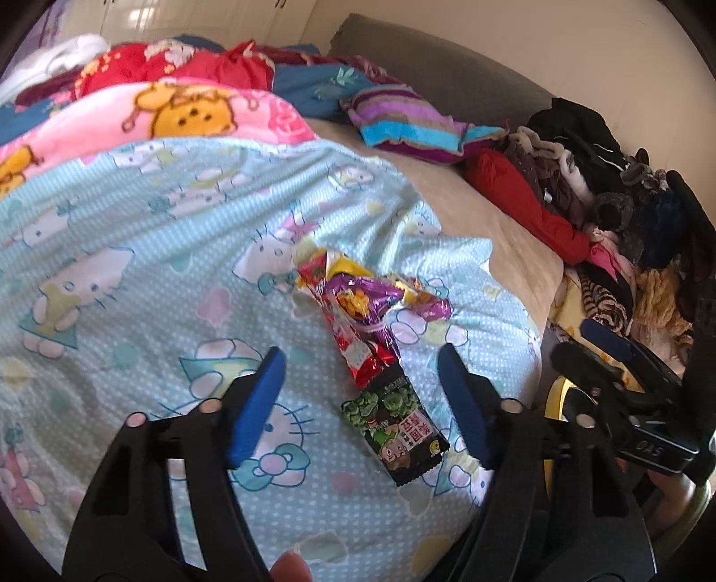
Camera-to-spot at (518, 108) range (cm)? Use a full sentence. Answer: The camera sees the spot at (518, 108) at a depth of 103.8 cm.
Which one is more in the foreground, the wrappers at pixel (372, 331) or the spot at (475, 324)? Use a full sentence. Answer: Measured from the camera, the closer of the wrappers at pixel (372, 331) and the spot at (475, 324) is the wrappers at pixel (372, 331).
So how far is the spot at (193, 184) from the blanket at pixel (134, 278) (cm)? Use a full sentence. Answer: Taking depth into account, the spot at (193, 184) and the blanket at pixel (134, 278) are 16.1 cm apart.
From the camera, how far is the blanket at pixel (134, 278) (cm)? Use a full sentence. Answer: Measured from the camera, the blanket at pixel (134, 278) is 17.5 cm away.
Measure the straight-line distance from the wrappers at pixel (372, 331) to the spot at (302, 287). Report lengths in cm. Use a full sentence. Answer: Measured point to point, the wrappers at pixel (372, 331) and the spot at (302, 287) are 6.9 cm apart.
